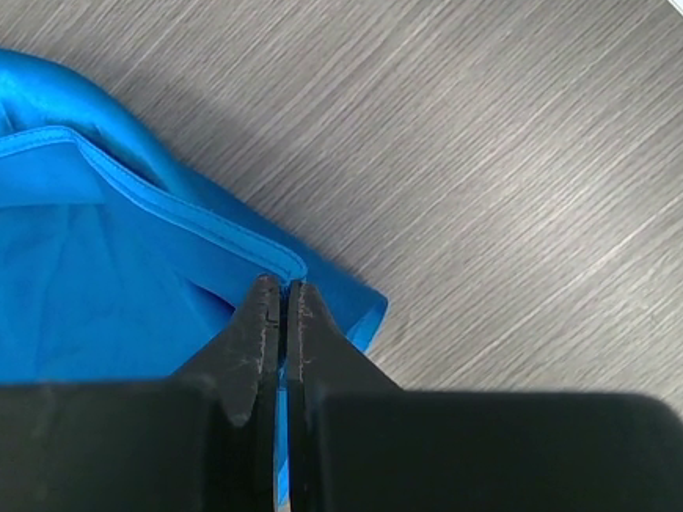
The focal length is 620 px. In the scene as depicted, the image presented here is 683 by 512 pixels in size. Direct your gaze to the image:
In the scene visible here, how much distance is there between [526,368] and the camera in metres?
0.302

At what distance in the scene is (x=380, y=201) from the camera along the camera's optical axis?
30.1cm

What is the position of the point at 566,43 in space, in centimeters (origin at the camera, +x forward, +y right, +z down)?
(28.2, 10.2, -9.7)

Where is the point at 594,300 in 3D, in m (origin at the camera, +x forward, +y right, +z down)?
(0.294, 0.117, 0.020)

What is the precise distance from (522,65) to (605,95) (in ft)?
0.129

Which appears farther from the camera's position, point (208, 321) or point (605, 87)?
point (208, 321)

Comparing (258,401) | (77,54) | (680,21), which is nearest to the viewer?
(258,401)

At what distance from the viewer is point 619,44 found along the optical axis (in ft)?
0.918

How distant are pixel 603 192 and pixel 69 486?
0.293 m

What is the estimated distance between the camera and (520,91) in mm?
287

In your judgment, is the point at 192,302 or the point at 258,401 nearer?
the point at 258,401

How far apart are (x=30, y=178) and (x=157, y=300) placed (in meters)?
0.089

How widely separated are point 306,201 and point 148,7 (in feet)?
0.426

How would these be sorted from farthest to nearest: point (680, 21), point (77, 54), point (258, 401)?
1. point (77, 54)
2. point (680, 21)
3. point (258, 401)

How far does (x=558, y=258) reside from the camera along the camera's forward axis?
294 millimetres

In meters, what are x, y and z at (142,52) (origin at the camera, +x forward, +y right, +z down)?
(0.306, -0.103, -0.105)

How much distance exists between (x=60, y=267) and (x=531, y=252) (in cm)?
24.0

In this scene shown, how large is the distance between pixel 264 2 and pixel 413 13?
0.241 ft

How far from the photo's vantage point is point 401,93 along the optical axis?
0.294 meters

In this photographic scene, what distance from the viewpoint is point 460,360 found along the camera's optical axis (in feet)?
1.001

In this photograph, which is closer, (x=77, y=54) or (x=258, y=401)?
(x=258, y=401)

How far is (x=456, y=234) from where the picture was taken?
0.979 ft

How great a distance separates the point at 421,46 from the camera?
290 millimetres
